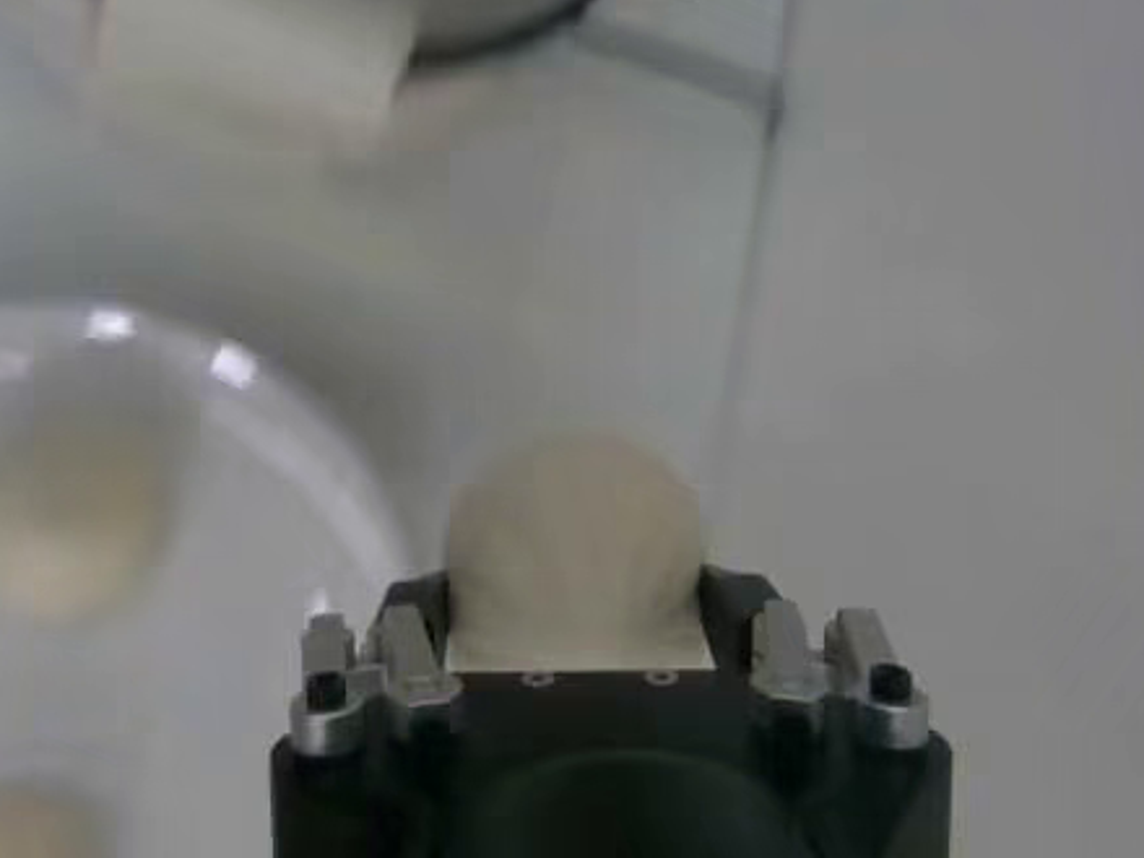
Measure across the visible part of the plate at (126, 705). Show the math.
True size ≈ 20.1 cm
Edges: (54, 308), (54, 781)
Apparent size = 781 − 308 = 473 px
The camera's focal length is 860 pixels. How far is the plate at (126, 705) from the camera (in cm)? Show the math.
Distance = focal length × true size / apparent size = 860 × 20.1 / 473 = 36.5 cm
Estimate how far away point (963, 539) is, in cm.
61.1
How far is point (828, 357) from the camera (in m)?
0.569
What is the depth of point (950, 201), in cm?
63.1
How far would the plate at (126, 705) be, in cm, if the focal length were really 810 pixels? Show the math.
Distance = focal length × true size / apparent size = 810 × 20.1 / 473 = 34.4 cm
